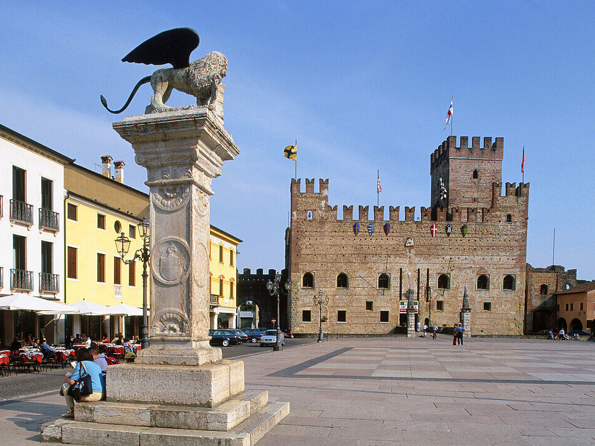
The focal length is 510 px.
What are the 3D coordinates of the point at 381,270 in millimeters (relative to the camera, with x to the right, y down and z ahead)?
(8165, 4570, 49580)

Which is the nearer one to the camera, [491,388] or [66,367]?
[491,388]

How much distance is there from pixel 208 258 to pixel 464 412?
445 cm

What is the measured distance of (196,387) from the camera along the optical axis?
17.9 feet

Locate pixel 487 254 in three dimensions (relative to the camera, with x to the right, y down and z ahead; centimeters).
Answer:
(1852, 307, 4994)

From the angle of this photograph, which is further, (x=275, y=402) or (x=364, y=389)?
(x=364, y=389)

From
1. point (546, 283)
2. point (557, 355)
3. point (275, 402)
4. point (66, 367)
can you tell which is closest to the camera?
point (275, 402)

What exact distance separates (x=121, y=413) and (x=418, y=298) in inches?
1807

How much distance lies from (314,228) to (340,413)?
42.4 m

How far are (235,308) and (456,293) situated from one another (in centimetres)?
2133

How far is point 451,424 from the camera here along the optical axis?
6691 mm

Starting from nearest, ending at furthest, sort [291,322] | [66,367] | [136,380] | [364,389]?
[136,380] < [364,389] < [66,367] < [291,322]

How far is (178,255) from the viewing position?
5.94 metres

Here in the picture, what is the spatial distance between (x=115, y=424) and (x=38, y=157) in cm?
1848

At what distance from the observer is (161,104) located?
20.8 ft

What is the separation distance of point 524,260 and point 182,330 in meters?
50.0

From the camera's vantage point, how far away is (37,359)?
48.6 feet

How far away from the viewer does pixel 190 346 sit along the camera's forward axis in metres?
5.75

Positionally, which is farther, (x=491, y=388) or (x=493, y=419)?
(x=491, y=388)

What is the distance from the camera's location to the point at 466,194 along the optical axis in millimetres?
53929

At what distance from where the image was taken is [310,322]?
48.9 metres

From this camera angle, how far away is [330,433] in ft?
19.7

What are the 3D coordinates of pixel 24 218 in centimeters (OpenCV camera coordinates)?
(-1068, -18, 1975)
